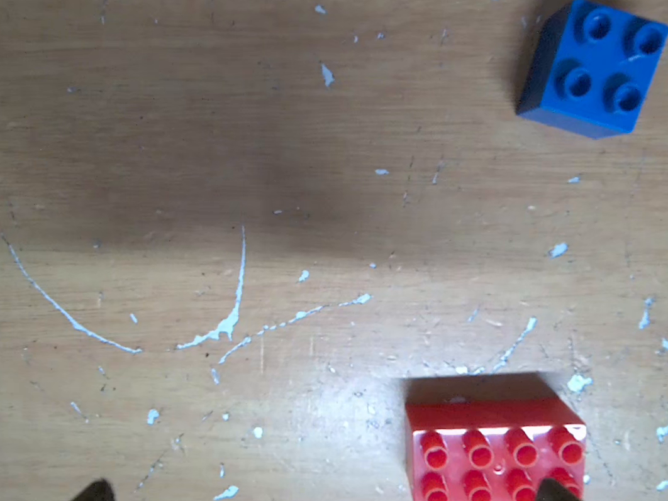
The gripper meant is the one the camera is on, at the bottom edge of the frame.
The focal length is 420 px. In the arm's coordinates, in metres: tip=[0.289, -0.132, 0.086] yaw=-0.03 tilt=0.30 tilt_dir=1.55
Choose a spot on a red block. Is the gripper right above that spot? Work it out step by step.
Red block: at (486, 449)
Spot straight below the gripper: (308, 352)
Error right in the picture ≈ 0.065 m
Error up in the picture ≈ -0.024 m
Picture right, in the arm's axes = (cos(yaw), sin(yaw)) = (cos(-0.03), sin(-0.03)) = (1.000, -0.030)
Picture up, in the arm's axes = (-sin(yaw), cos(yaw)) = (0.030, 1.000)
Move = error right × picture right + error up × picture up = 0.065 × (1.000, -0.030) + (-0.024) × (0.030, 1.000) = (0.064, -0.026) m
Target = tip + move = (0.289, -0.132) + (0.064, -0.026) = (0.353, -0.158) m
Length of the move = √(0.064² + (-0.026)²) = 0.069 m
Lined up (within 0.02 m)? 0.069 ≥ 0.02, so no
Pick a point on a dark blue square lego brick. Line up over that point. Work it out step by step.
Dark blue square lego brick: at (599, 48)
Spot straight below the gripper: (308, 352)
Error right in the picture ≈ 0.093 m
Error up in the picture ≈ 0.105 m
Picture right, in the arm's axes = (cos(yaw), sin(yaw)) = (cos(-0.03), sin(-0.03)) = (1.000, -0.030)
Picture up, in the arm's axes = (-sin(yaw), cos(yaw)) = (0.030, 1.000)
Move = error right × picture right + error up × picture up = 0.093 × (1.000, -0.030) + 0.105 × (0.030, 1.000) = (0.096, 0.102) m
Target = tip + move = (0.289, -0.132) + (0.096, 0.102) = (0.385, -0.030) m
Length of the move = √(0.096² + 0.102²) = 0.140 m
Lined up to begin with (within 0.02 m)? 0.140 ≥ 0.02, so no
